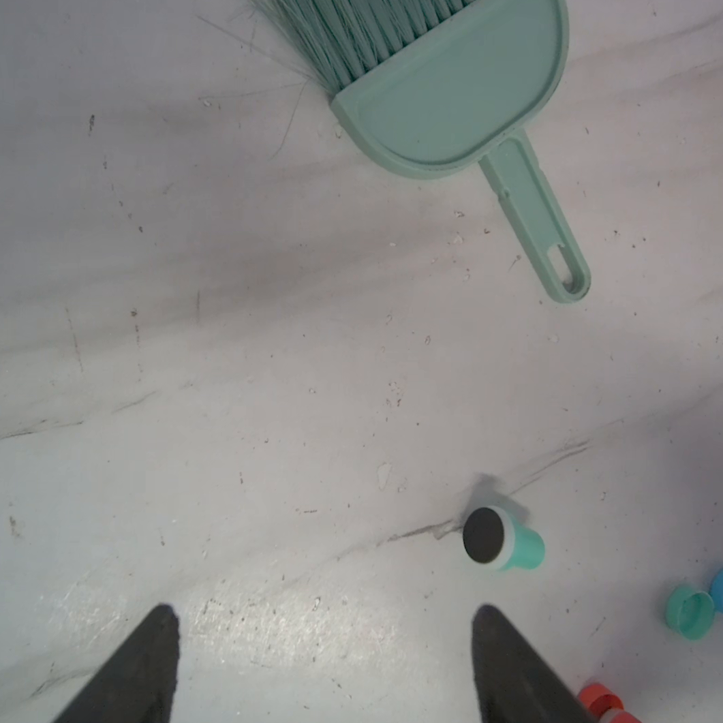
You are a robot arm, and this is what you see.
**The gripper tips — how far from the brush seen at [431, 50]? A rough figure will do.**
21 centimeters

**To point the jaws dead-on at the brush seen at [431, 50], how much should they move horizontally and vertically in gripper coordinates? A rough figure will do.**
right 4 centimeters and up 11 centimeters

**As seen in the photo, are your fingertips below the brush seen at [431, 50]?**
yes

